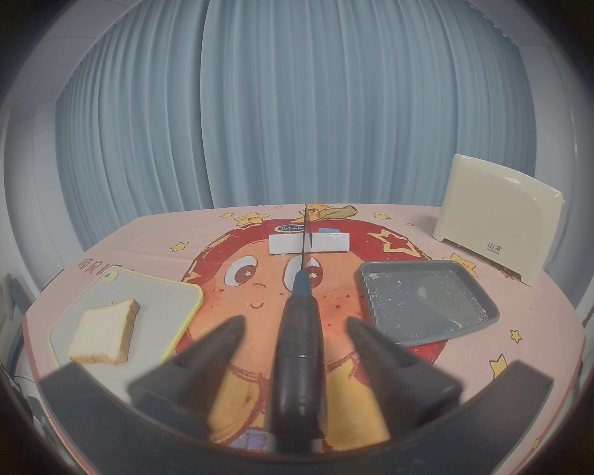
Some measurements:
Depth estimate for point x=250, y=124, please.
Maybe 30.2in.
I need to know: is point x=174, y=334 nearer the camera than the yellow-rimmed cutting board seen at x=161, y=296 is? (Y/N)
Y
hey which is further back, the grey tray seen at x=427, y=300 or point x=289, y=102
Point x=289, y=102 is further away.
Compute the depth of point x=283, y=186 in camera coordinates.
I'd say 36.0in.
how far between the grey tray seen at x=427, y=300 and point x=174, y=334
It's about 9.9in.
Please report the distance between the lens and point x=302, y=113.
Around 28.2in.
